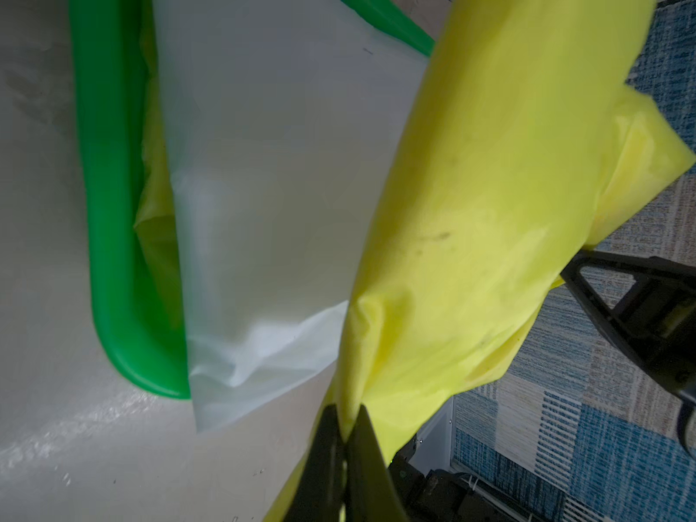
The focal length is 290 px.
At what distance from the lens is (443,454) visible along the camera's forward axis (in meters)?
0.730

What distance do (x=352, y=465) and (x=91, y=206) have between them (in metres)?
0.147

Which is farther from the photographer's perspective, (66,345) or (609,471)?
(609,471)

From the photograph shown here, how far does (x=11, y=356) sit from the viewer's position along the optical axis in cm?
18.2

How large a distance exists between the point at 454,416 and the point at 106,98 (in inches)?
33.61

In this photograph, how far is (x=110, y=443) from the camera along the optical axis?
22.7 cm

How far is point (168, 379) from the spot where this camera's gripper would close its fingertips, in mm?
123

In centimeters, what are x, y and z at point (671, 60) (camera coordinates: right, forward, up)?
(48.8, 42.6, 28.3)

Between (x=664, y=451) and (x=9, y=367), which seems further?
(x=664, y=451)

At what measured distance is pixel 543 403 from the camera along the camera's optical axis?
24.24 inches

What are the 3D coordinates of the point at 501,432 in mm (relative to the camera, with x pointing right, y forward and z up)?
(363, 690, -379)

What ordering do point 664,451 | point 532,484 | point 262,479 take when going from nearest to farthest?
point 262,479, point 664,451, point 532,484

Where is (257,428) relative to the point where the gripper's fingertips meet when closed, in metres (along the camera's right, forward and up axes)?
(-0.099, 0.224, -0.120)

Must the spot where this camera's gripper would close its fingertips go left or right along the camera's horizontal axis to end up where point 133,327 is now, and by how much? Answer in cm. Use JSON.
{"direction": "left", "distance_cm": 11.1}

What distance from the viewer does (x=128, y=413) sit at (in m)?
0.232

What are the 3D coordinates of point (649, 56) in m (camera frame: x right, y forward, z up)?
(0.469, 0.439, 0.298)

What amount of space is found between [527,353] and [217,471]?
0.606 metres

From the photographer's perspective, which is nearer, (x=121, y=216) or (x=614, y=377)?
(x=121, y=216)

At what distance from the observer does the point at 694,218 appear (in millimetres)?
420

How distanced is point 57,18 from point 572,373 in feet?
2.629

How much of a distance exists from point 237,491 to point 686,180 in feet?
2.330

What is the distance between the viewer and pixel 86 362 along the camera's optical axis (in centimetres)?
20.8

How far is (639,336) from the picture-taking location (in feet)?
0.658

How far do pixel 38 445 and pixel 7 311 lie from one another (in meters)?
0.089

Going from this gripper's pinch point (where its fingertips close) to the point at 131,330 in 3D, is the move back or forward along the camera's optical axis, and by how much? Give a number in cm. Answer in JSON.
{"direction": "forward", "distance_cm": 5.5}

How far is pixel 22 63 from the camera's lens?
16.4 cm

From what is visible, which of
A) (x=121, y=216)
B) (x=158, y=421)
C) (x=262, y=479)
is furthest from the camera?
(x=262, y=479)
